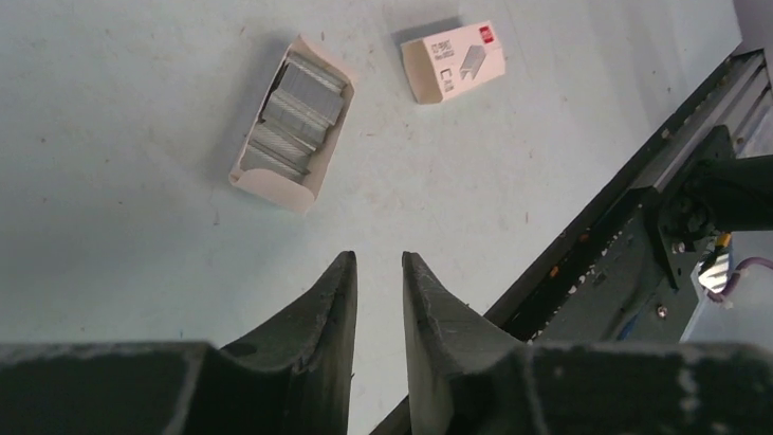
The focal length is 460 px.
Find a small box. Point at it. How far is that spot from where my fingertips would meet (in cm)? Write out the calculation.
Where the fingertips would meet: pixel (378, 262), depth ≈ 14.9 cm
Small box: pixel (454, 60), depth ≈ 21.6 cm
Forward = object depth − fingertip depth = 21.6 − 14.9 = 6.7 cm
Right of the fingertips ≈ 3.5 cm
Down from the fingertips ≈ -8.8 cm
Total distance = √(forward² + right² + down²) = √(6.7² + 3.5² + (-8.8)²) = 11.6 cm
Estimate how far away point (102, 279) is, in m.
0.141
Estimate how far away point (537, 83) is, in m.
0.287
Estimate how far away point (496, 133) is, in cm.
26.0
